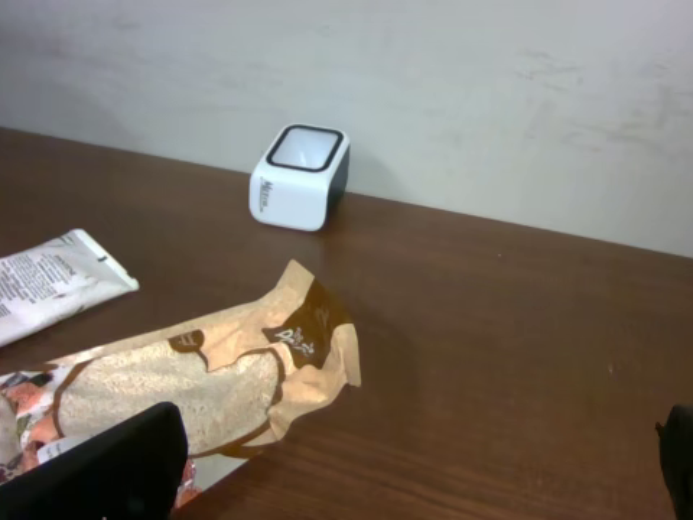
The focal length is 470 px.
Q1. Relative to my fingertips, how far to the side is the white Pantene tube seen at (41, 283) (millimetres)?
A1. left by 285 millimetres

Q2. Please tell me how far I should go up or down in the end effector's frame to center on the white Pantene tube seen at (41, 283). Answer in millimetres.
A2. down by 91 millimetres

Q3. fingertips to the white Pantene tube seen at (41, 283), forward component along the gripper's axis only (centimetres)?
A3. ~23.5 centimetres

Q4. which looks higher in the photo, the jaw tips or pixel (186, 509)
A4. the jaw tips

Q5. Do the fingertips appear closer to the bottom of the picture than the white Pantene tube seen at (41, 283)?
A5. yes

